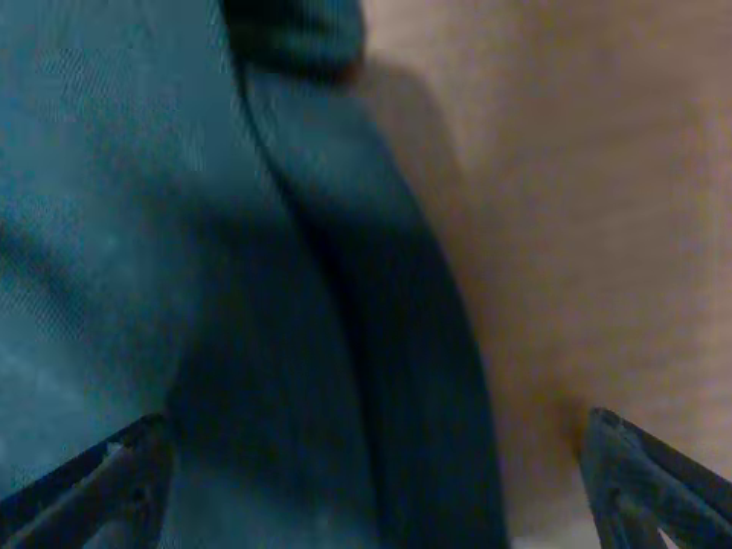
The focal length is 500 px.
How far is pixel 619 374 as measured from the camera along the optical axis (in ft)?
0.312

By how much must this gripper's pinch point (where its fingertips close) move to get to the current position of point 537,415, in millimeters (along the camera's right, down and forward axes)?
(33, -7, 2)

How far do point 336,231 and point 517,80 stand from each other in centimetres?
4.6

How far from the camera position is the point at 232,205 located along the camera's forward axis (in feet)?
0.286

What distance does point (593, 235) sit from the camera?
95 millimetres

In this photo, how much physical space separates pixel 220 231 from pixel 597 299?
0.072 m

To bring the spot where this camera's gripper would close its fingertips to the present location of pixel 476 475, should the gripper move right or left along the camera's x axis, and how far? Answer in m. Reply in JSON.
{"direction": "right", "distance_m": 0.020}

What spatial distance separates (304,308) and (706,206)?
0.078m

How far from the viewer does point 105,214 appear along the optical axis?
0.090 m

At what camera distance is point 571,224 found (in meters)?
0.095

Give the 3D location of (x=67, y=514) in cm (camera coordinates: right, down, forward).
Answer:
(-3.9, 3.1, 6.5)

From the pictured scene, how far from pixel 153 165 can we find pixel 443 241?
5.5cm

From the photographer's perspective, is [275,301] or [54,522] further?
[275,301]

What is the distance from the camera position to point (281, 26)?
0.279 feet

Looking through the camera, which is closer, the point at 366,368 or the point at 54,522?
the point at 54,522

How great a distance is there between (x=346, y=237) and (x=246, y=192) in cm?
1.9

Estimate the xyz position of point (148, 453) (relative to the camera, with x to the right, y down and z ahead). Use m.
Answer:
(-0.037, 0.031, 0.085)

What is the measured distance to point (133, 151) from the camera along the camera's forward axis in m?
0.088

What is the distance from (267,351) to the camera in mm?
92

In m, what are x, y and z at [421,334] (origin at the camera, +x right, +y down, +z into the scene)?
(0.010, 0.011, 0.090)

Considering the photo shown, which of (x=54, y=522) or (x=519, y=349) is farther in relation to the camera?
(x=519, y=349)

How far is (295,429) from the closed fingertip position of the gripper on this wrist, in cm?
1.5

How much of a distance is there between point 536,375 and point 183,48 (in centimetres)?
8.8

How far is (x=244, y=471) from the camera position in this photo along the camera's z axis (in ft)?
0.310
